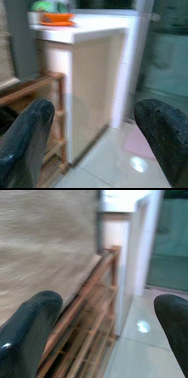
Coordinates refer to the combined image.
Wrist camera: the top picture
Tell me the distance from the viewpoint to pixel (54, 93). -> approx. 685 mm
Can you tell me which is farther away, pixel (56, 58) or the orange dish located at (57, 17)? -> the orange dish located at (57, 17)
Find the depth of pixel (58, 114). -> approx. 711 mm
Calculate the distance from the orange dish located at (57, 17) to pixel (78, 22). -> approx. 170 mm
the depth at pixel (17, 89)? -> approx. 494 mm
